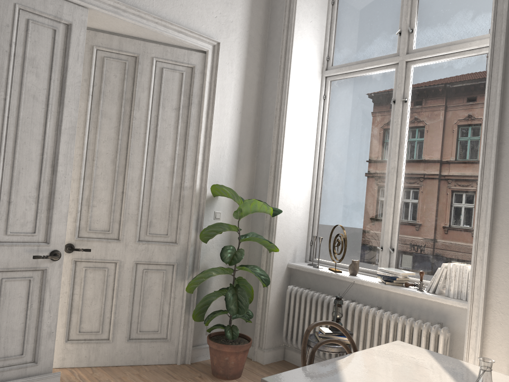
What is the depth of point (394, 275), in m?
3.592
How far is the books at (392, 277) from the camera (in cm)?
361.1
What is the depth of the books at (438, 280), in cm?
333.1
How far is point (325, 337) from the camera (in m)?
3.317
